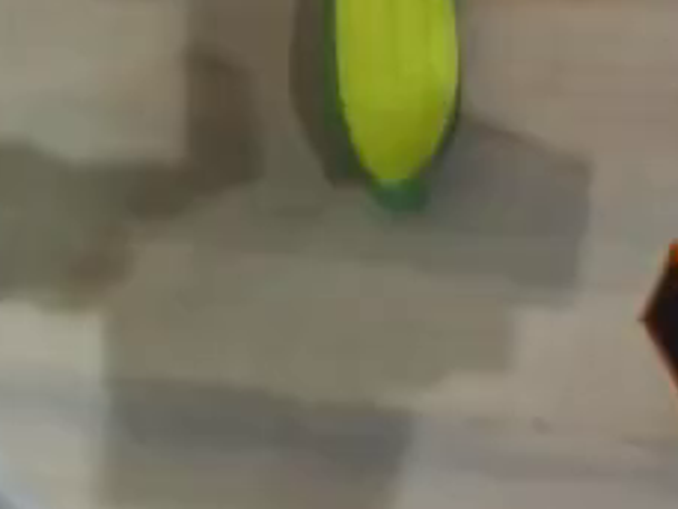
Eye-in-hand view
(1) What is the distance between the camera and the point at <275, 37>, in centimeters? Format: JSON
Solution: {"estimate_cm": 33.4}
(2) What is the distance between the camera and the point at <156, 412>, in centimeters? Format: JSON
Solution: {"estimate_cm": 33.8}
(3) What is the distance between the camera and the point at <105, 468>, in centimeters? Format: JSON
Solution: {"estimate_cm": 33.7}
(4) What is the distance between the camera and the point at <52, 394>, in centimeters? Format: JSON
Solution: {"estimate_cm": 33.0}
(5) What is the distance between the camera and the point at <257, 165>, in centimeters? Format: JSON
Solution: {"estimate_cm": 33.6}
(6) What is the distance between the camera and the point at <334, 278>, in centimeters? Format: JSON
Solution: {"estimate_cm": 34.5}
